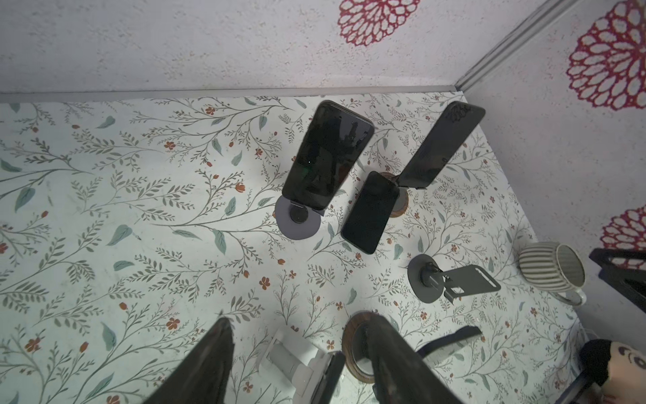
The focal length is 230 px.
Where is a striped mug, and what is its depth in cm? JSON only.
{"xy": [545, 270], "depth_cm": 47.9}
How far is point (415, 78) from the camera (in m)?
0.64
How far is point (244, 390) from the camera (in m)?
0.30
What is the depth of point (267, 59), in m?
0.43
